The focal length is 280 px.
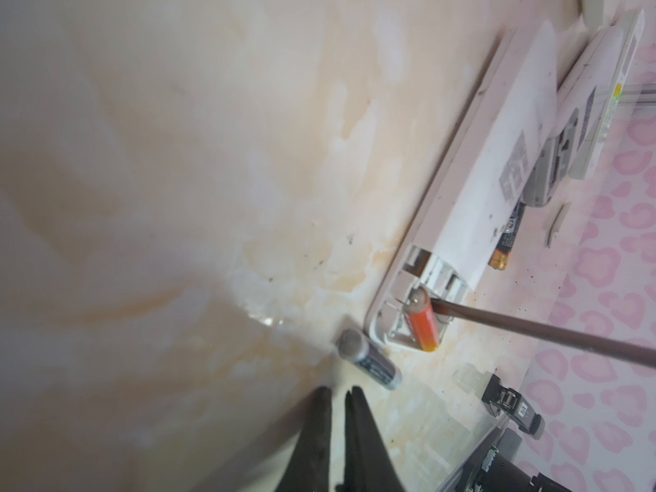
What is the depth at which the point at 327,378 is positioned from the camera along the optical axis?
9.5 centimetres

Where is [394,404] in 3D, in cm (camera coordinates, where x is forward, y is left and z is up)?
(14.3, -3.5, -7.8)

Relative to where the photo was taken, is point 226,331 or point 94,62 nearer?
point 94,62

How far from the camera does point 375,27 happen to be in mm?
67

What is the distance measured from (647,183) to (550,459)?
2.058 feet

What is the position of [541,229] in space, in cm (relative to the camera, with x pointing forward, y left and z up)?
(27.4, -22.0, 1.6)

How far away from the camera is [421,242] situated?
0.093m

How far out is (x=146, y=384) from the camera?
0.181ft

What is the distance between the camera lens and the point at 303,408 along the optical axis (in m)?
0.091

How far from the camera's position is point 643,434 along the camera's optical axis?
21.00 inches

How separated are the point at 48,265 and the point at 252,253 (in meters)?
0.032

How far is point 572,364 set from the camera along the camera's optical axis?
0.619 meters

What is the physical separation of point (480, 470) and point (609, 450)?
40.0 cm

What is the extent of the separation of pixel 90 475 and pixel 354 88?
93 mm

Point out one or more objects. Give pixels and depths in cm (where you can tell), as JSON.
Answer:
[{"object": "orange battery", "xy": [423, 324], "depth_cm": 9.7}, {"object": "table", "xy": [168, 170], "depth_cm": 4.7}, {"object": "dark battery", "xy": [506, 243]}, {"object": "screwdriver", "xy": [572, 336]}, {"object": "grey battery", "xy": [370, 361], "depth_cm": 9.4}, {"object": "white remote", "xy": [478, 200], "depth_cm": 9.8}]

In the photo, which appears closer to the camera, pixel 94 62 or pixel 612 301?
pixel 94 62

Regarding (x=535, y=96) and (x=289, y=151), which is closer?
(x=289, y=151)

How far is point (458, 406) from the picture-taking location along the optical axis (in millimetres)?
248
